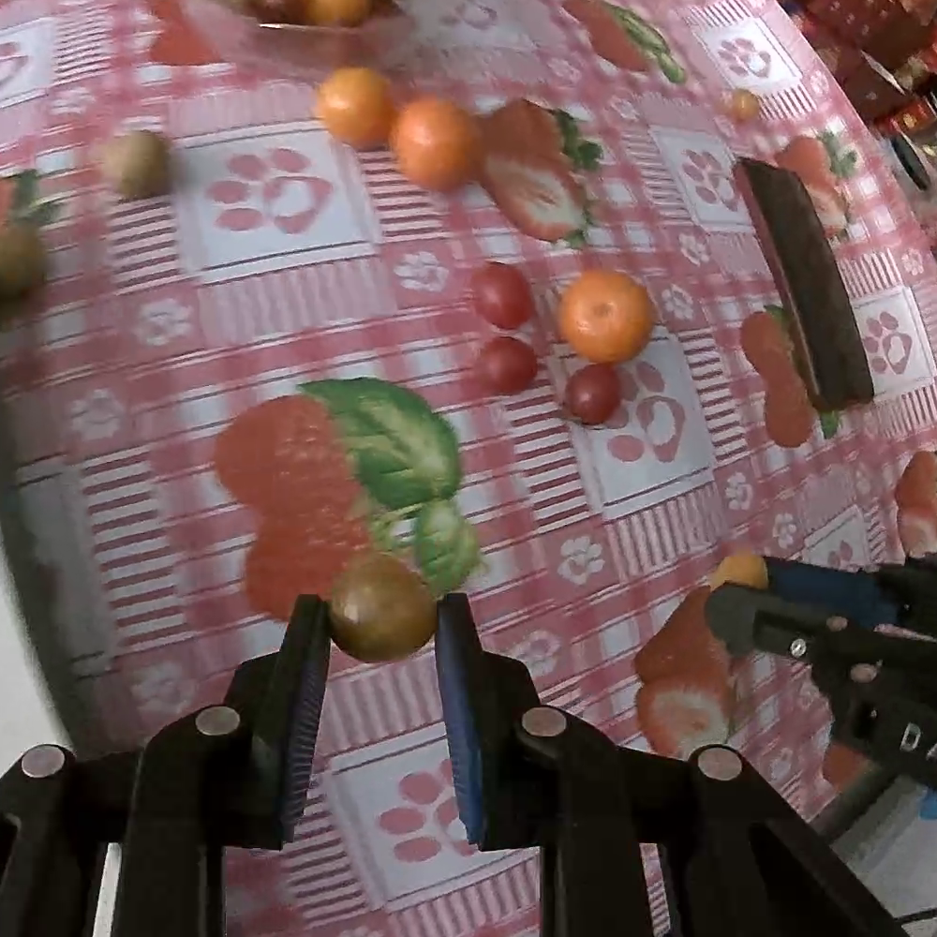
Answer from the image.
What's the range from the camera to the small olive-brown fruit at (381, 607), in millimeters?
Approximately 117mm.
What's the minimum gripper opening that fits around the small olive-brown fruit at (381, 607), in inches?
About 0.9in.
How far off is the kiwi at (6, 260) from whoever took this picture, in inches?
Roughly 6.5in from the viewpoint.
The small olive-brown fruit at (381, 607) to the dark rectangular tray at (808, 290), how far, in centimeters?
Straight line: 33.3cm.
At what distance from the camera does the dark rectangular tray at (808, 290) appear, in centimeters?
27.4cm.
